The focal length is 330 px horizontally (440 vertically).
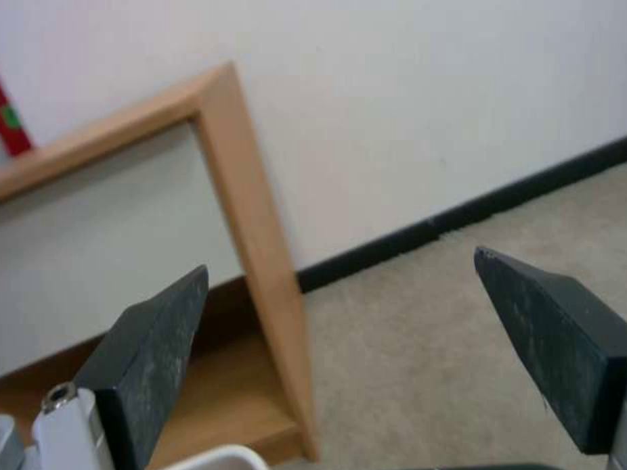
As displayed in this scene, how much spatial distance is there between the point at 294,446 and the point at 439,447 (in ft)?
0.74

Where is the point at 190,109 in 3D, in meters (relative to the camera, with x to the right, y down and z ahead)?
(-0.127, -0.098, 0.339)

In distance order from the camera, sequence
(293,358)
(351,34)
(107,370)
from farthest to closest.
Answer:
(351,34)
(293,358)
(107,370)

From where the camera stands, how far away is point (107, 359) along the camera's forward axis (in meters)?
0.08

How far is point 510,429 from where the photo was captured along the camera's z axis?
1.574 feet

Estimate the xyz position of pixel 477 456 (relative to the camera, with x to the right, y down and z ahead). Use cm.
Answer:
(23.5, 23.9, 46.6)

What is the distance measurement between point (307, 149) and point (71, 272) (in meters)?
0.49

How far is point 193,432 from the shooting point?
0.56 m

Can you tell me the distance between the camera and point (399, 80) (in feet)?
2.40

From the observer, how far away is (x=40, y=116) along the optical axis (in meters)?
0.67

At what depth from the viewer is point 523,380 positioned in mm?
524

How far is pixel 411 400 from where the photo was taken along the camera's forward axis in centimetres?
56.1

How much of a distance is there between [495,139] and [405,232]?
27.9cm

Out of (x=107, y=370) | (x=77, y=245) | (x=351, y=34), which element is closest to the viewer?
(x=107, y=370)

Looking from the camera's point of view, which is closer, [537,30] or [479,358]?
[479,358]

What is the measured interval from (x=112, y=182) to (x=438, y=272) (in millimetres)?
667

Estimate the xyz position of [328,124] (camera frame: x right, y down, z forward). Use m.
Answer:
(0.034, -0.187, 0.739)

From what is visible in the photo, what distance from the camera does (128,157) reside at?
34.7 cm

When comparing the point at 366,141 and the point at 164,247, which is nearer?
the point at 164,247

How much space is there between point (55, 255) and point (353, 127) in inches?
22.62

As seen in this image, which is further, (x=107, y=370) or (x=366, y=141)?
(x=366, y=141)

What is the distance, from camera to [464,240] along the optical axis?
823 mm

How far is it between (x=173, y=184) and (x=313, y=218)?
46.2 cm
